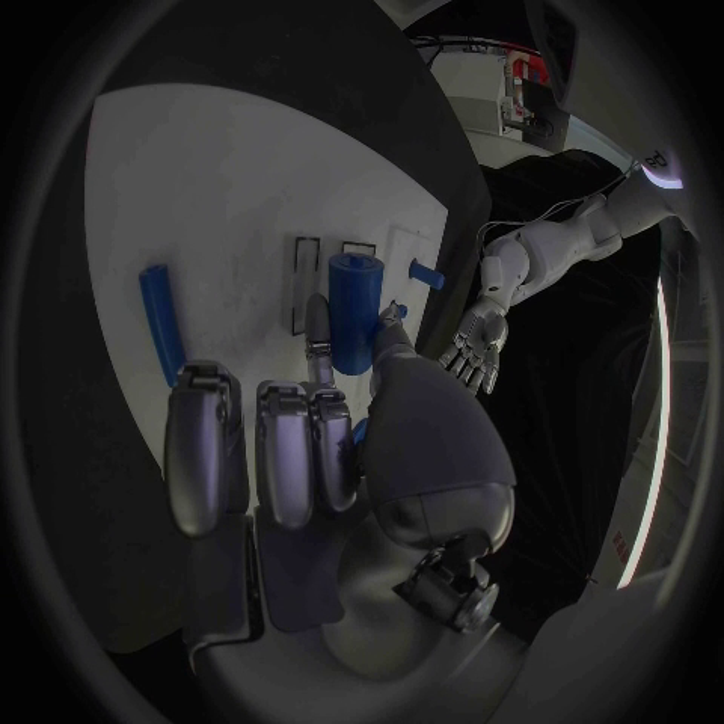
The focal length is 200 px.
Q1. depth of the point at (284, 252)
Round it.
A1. 5 in

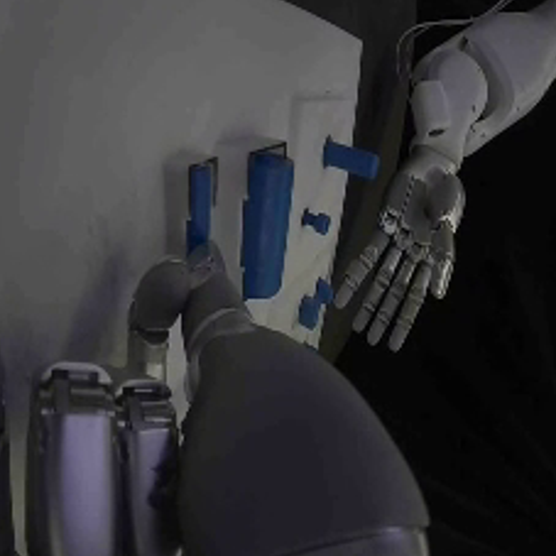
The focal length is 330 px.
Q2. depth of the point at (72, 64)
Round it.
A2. 4 in

